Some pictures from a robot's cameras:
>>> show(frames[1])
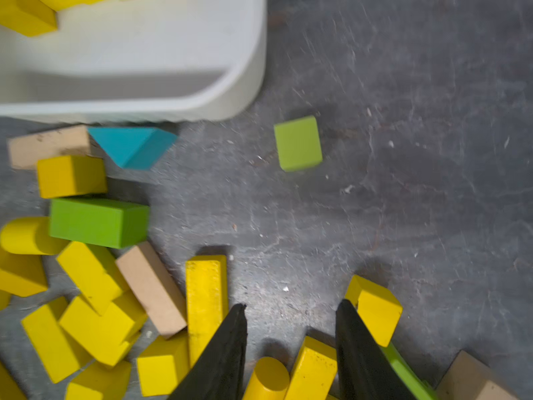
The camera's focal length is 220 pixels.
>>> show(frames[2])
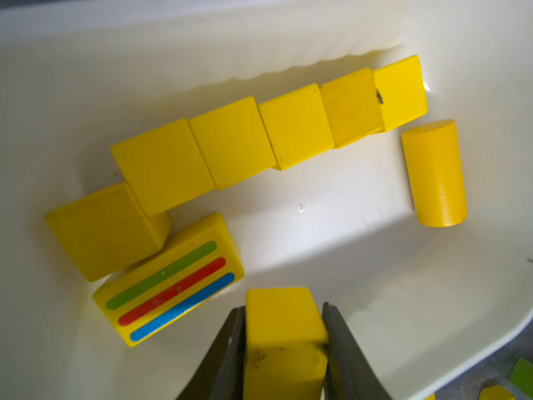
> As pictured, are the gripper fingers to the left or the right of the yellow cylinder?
left
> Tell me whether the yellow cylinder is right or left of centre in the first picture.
left
